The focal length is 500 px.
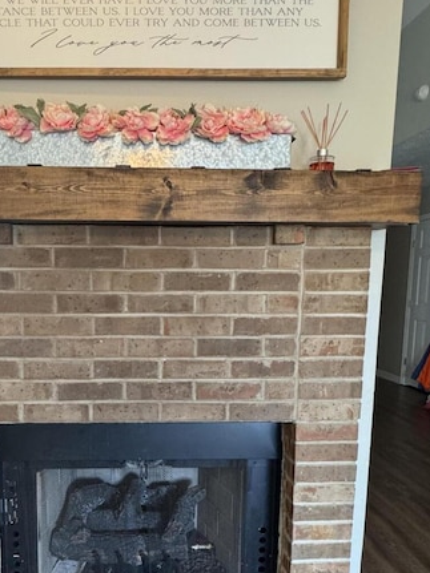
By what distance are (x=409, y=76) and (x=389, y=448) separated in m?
2.64

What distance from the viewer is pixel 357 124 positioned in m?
1.58

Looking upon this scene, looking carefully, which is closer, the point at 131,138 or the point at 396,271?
the point at 131,138

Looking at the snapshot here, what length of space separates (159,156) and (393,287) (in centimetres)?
563

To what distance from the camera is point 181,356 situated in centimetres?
147

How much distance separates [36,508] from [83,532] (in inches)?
7.1

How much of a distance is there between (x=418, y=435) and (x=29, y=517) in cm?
346

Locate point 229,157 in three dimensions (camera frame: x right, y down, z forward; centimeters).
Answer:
(3, -34, 141)

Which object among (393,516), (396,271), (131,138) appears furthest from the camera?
(396,271)

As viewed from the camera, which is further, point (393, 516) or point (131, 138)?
point (393, 516)

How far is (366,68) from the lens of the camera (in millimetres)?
1574

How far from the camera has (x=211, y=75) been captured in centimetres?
149

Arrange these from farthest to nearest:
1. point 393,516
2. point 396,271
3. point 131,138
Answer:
point 396,271 → point 393,516 → point 131,138

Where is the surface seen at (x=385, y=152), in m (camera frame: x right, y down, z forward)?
(0.48, -0.38, 1.59)

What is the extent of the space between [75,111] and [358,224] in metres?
0.84

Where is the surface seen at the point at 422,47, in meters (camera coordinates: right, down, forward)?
(1.33, -1.55, 3.72)

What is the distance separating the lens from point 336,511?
1560 millimetres

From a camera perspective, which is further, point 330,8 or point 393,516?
point 393,516

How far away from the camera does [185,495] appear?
1.62 meters

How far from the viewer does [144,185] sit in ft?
4.22

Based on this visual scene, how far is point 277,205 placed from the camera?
1.36 meters

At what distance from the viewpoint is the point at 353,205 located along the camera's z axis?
4.58 feet

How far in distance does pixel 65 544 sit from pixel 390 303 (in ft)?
18.5
